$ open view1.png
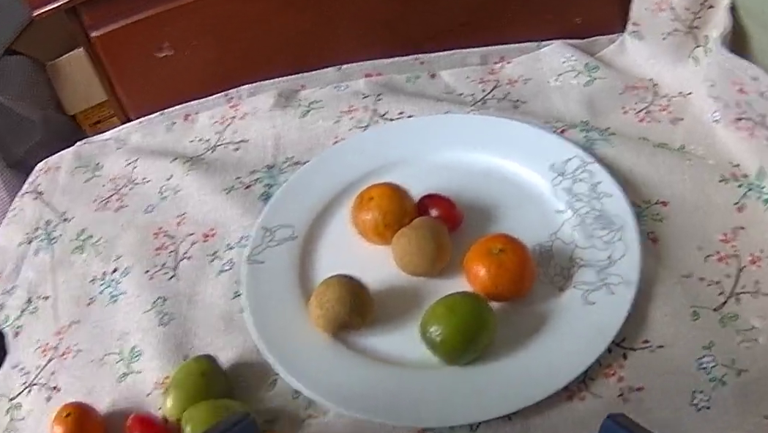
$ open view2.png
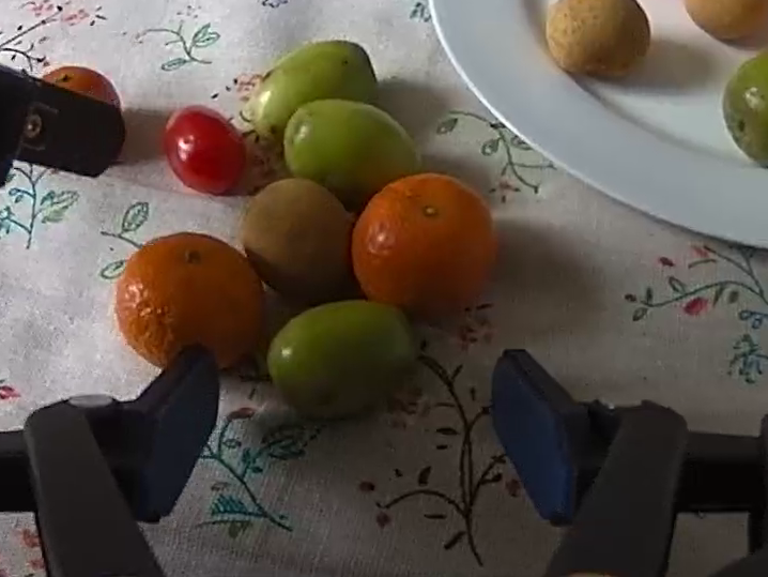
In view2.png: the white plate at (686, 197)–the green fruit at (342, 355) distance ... 3.6 in.
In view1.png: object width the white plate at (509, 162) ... 8.0 in.
